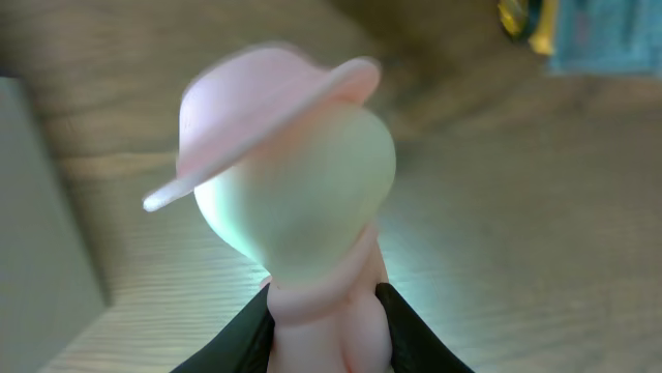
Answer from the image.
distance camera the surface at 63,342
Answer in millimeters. About 232 mm from the camera.
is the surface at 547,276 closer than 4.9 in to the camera no
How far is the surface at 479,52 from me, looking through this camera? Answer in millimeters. Looks like 173 mm.
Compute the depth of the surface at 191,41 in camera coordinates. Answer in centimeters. Looks like 19.5 cm.
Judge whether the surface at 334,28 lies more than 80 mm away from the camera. yes
